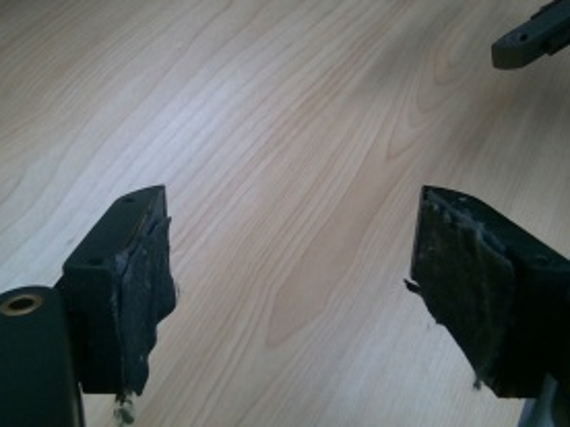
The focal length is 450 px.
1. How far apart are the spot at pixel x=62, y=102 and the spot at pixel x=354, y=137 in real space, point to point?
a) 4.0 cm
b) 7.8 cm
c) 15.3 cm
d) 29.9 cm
c)
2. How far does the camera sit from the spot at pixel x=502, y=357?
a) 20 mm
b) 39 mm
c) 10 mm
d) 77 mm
d)
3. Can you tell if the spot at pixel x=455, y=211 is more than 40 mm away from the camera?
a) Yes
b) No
a)
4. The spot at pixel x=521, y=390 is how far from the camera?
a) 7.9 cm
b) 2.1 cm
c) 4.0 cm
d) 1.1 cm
a)
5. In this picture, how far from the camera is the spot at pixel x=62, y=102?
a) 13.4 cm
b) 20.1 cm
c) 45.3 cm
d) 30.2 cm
b)
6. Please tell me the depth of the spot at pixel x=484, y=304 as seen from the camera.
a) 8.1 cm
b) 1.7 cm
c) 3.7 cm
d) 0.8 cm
a)
